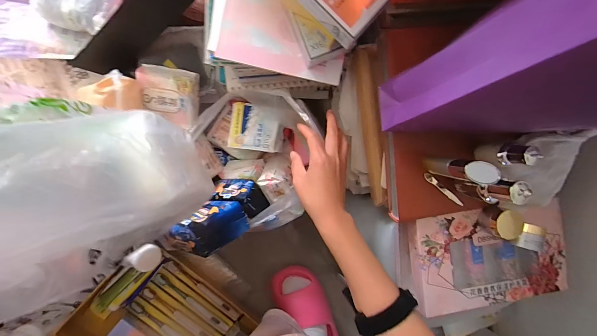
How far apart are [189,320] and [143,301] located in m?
0.10

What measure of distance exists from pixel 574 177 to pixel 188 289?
68.8 cm

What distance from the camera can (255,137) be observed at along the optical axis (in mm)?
502

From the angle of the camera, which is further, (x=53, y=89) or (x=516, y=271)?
(x=53, y=89)

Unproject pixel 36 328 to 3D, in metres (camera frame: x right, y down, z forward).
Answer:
(-0.429, 0.262, 0.453)

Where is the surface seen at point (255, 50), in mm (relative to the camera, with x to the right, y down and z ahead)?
(-59, -163, 384)

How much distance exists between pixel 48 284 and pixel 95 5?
475 millimetres

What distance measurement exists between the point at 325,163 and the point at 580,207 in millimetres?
342

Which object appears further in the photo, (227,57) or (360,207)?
(360,207)

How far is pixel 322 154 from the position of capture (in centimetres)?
37.3

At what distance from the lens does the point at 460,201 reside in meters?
0.38

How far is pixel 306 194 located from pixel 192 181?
0.488 feet

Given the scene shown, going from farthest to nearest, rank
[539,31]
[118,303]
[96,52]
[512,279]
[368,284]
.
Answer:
1. [118,303]
2. [96,52]
3. [512,279]
4. [368,284]
5. [539,31]

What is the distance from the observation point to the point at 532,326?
58.4cm

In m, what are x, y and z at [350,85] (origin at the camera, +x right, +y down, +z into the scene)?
(0.083, -0.133, 0.444)

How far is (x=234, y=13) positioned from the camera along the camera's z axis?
1.222 feet

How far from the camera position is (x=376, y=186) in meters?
0.43

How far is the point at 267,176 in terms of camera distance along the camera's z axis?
0.52 m

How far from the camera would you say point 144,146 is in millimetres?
234

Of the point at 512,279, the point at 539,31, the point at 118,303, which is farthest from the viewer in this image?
the point at 118,303

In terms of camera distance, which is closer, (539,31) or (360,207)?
(539,31)

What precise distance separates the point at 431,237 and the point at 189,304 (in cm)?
49.4

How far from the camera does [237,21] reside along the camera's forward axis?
37.4cm
